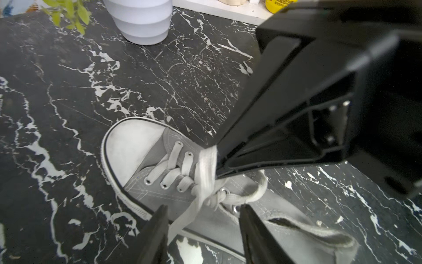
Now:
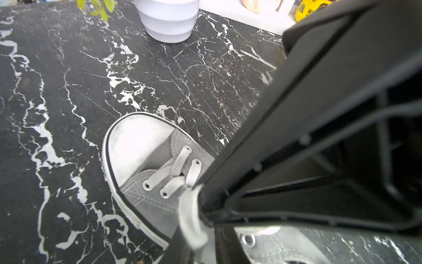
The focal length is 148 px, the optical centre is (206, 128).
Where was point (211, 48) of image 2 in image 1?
[190, 45]
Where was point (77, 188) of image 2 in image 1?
[82, 195]
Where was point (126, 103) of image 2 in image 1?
[115, 110]
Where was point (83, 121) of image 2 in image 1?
[76, 134]
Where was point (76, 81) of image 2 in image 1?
[61, 96]
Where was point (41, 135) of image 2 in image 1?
[36, 153]
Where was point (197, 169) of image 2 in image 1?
[190, 160]
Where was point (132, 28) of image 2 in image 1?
[108, 33]
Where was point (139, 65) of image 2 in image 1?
[122, 71]
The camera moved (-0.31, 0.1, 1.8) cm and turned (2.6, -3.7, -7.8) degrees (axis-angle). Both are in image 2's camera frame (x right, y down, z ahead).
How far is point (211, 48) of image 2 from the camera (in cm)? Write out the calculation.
Same point in image 1: (190, 45)
Lens distortion: small, but non-square pixels can throw off triangulation
Depth ~ 28.7 cm
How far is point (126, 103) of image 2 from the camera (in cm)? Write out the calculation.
Same point in image 1: (115, 110)
Lens distortion: small
Corrected for the turn = (115, 110) rotated by (-2.6, 3.7, 7.8) degrees = (131, 106)
Disparity in x = 131 - 126 = 5 px, too small to triangulate
Depth ~ 20.1 cm
